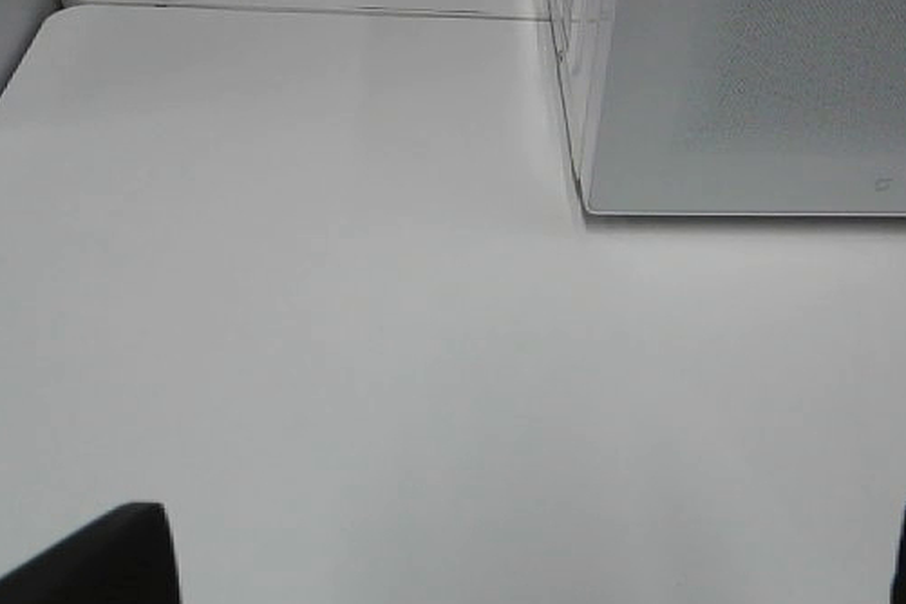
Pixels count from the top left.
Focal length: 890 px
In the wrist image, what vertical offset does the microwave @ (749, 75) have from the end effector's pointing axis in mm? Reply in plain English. On the wrist cam picture, the microwave @ (749, 75) is away from where the fingers aim, vertically, by 34 mm up.
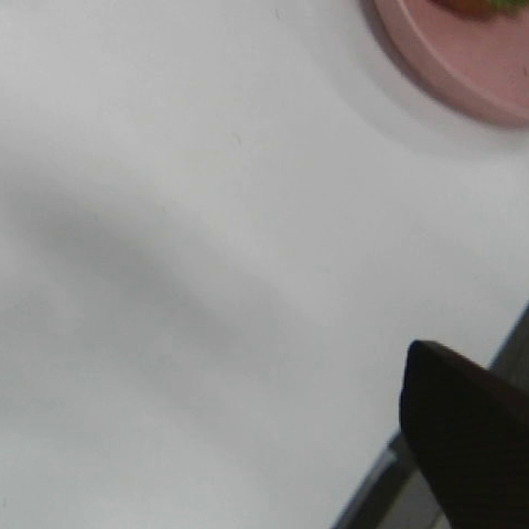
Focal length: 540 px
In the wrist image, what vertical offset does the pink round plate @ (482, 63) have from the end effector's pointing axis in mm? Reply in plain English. On the wrist cam picture, the pink round plate @ (482, 63) is away from where the fingers aim, vertically, by 52 mm up.
